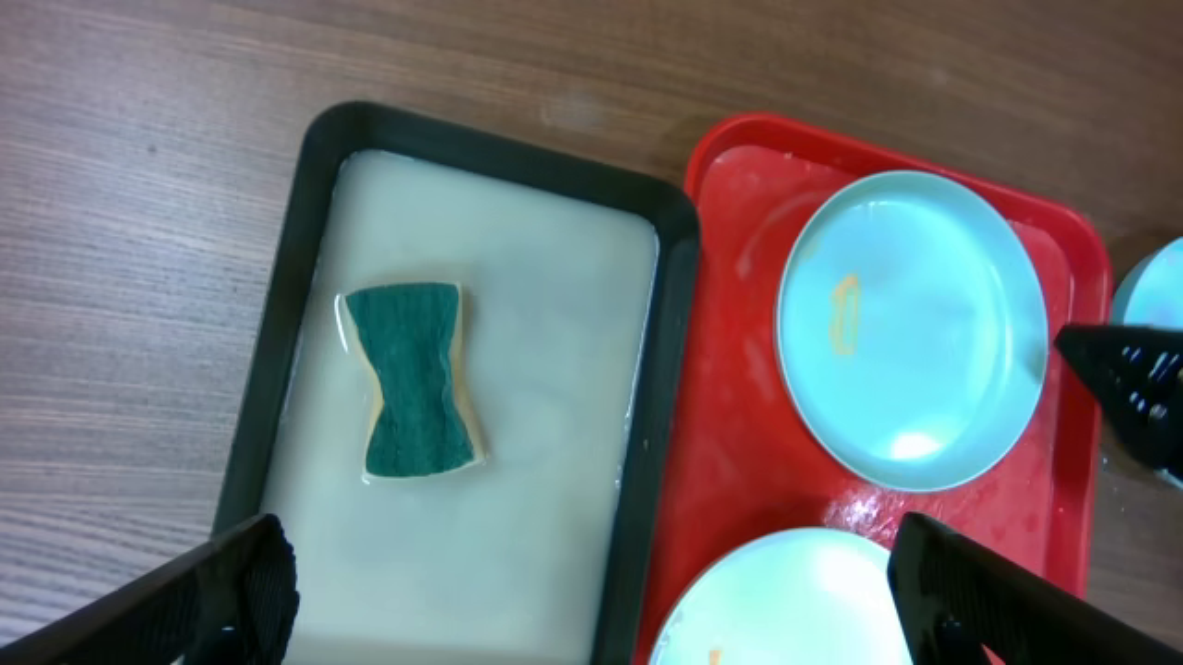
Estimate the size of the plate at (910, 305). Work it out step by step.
Physical span ≈ 18.5 cm
Edges: (912, 172), (912, 490)
Apparent span = 490 - 172 = 318 px
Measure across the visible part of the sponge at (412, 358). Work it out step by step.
Physical span ≈ 8.5 cm
Edges: (404, 285), (426, 474)
Apparent span = √((426 - 404)² + (474 - 285)²) = 190 px
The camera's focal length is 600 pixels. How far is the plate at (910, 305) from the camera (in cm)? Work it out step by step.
Distance from the camera = focal length · physical span / apparent span = 600 · 18.5 / 318 = 34.9 cm
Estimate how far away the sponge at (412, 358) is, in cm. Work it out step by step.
Distance from the camera = focal length · physical span / apparent span = 600 · 8.5 / 190 = 26.8 cm
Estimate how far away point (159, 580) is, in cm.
7.1
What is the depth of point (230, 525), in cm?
25.5
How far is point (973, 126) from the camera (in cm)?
39.3
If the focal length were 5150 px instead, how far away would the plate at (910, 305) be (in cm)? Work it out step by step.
Distance from the camera = focal length · physical span / apparent span = 5150 · 18.5 / 318 = 299.6 cm
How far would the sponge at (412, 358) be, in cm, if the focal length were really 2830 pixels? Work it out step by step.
Distance from the camera = focal length · physical span / apparent span = 2830 · 8.5 / 190 = 126.6 cm
